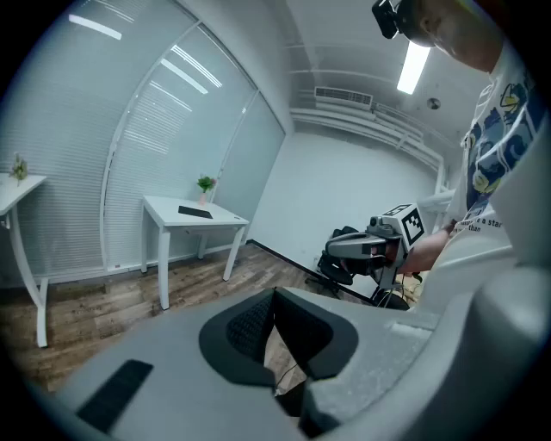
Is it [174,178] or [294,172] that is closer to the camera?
[174,178]

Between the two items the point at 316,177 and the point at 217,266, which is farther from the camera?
the point at 316,177

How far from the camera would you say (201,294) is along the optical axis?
3.566 feet

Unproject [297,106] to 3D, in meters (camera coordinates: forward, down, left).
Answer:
(2.154, -2.346, -0.435)

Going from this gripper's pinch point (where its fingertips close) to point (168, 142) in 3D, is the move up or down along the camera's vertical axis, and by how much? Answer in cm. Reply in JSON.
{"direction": "up", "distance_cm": 73.2}

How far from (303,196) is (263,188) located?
2.683ft

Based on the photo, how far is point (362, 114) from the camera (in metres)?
1.558

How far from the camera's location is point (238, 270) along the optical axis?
1743 mm

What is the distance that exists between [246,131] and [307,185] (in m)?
1.464

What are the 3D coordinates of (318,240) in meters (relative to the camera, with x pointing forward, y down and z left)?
(2.407, 0.392, -0.800)

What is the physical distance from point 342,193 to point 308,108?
1847 mm

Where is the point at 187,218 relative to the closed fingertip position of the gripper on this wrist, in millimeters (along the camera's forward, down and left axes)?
(676, -67, 613)

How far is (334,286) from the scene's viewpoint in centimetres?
202.8

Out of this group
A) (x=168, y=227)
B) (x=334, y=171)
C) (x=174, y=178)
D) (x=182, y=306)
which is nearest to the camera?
(x=168, y=227)

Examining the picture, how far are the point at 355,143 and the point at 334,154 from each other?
1.691 ft

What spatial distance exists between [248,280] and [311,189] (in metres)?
1.935

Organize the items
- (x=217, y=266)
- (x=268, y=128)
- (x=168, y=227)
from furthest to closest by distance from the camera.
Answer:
(x=268, y=128) → (x=217, y=266) → (x=168, y=227)

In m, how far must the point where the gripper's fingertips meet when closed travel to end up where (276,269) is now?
2.207

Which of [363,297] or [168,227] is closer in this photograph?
[168,227]

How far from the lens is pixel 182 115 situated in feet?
2.724

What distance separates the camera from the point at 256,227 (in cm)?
278.0

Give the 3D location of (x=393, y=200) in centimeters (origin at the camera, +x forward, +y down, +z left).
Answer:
(194.7, -37.9, -221.3)

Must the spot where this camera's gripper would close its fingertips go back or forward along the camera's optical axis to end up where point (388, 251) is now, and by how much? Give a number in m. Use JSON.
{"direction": "forward", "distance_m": 0.068}

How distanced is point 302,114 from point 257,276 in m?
3.022

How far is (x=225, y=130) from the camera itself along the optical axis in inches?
51.36

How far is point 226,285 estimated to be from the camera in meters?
1.361

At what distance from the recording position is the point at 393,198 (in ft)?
6.407
